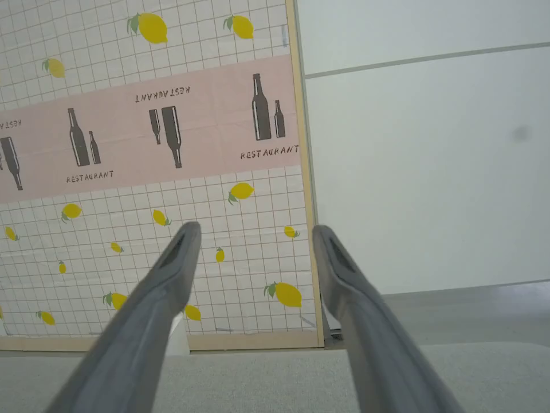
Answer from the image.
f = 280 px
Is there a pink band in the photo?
Yes

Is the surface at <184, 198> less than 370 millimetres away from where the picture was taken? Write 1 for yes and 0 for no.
0

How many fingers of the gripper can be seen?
Two

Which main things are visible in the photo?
Lemon-patterned panel, pale wall, grey surface, gripper fingers

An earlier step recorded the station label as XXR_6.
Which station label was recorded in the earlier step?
XXR_6

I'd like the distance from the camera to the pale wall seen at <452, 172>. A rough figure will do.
1000 millimetres

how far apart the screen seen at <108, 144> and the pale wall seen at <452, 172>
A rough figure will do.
1138 millimetres

